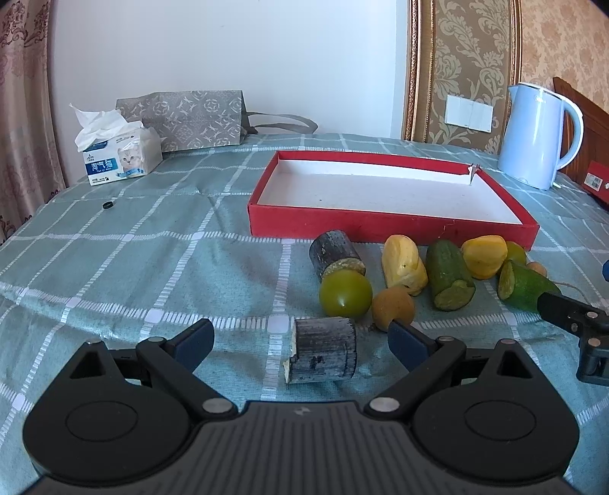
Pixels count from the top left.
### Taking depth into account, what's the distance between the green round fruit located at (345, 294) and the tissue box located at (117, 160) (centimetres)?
About 45.6 centimeters, straight-line.

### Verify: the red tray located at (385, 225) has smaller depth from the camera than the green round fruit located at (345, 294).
Nope.

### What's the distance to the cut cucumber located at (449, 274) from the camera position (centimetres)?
Roughly 17.8 centimeters from the viewpoint.

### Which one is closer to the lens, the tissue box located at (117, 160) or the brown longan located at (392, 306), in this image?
the brown longan

